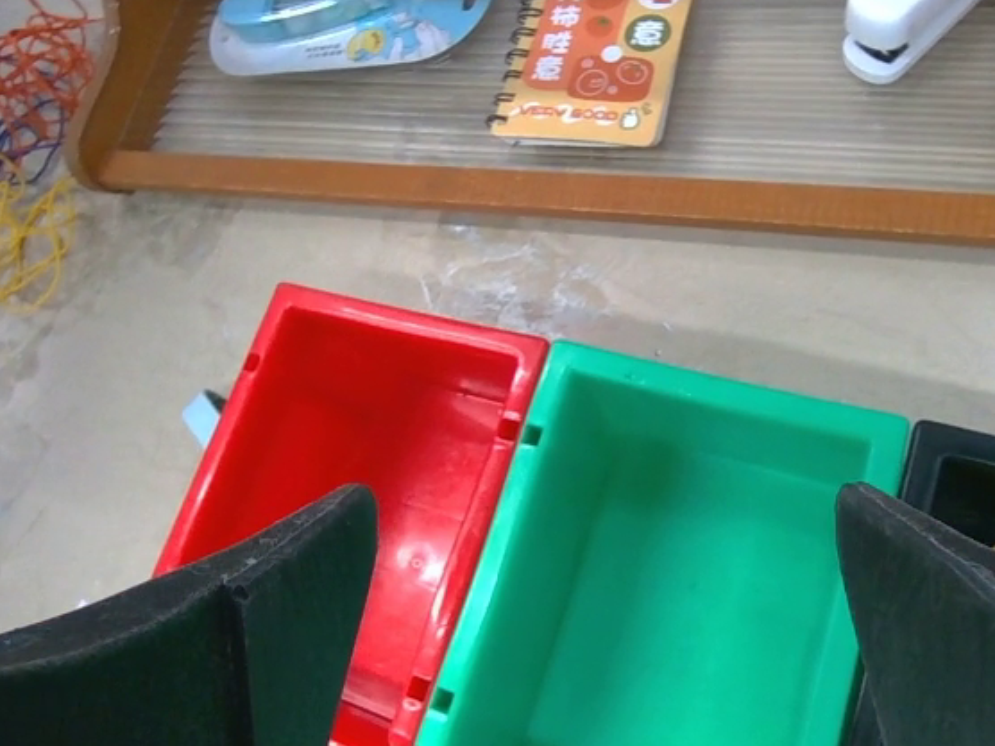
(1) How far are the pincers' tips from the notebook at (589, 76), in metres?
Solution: I'd put it at 0.275 m.
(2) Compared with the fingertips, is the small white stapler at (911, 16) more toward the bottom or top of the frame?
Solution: The small white stapler at (911, 16) is nearer the top of the frame than the fingertips.
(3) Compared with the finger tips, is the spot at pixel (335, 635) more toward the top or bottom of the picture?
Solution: The spot at pixel (335, 635) is closer to the bottom edge than the finger tips.
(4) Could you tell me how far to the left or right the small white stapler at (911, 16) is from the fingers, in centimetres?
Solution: Probably 12.0 cm right.
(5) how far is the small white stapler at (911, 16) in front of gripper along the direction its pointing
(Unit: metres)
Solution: Roughly 0.233 m.
